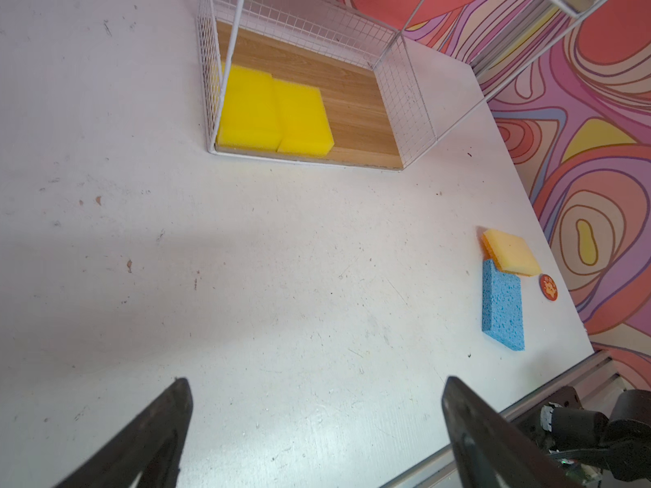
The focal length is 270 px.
Between the surface at column 61, row 251 and the surface at column 605, row 316, the one that comes first in depth is the surface at column 61, row 251.
Between the surface at column 395, row 288 and the small round orange disc at column 549, row 287, the one that comes first in depth is the surface at column 395, row 288.
Between the surface at column 416, row 64 and the surface at column 374, row 409, the one that comes first in depth is the surface at column 374, row 409.
Between the surface at column 566, row 376 and the surface at column 120, row 296, the one that comes first in depth is the surface at column 120, row 296.
The distance from the small round orange disc at column 549, row 287 to the surface at column 61, row 251 is 747 mm.
The vector from the surface at column 374, row 409 to the surface at column 395, row 288 has a length of 139 mm.
